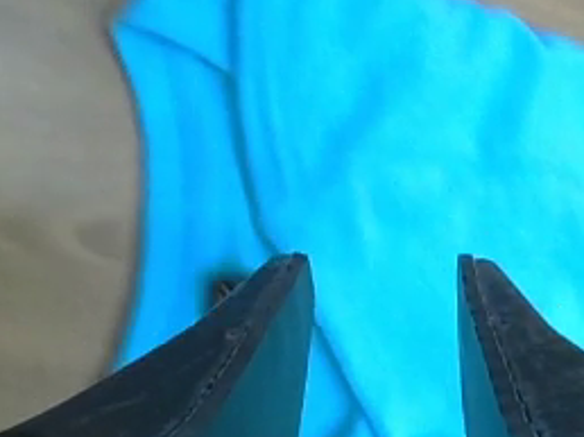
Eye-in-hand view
<question>i need the depth for the spot at <64, 7>
I need it in inches.</question>
<answer>Close to 9.9in.</answer>
<question>Tell me the distance from the camera to the spot at <526, 209>. I need it in inches.</question>
<answer>Close to 12.1in.</answer>
<question>What's the distance to the spot at <351, 211> from the camera position, in inches?</question>
<answer>11.2in or so.</answer>
<question>Report the depth value at the spot at <444, 19>. I need it in inches.</question>
<answer>That's 11.6in.</answer>
<question>Tell me which of the spot at <524, 304> and the spot at <487, 50> is more distant from the lens.</question>
<answer>Looks like the spot at <487, 50>.</answer>
<question>What's the distance to the spot at <435, 433> from the camera position, in inches?</question>
<answer>Close to 11.7in.</answer>
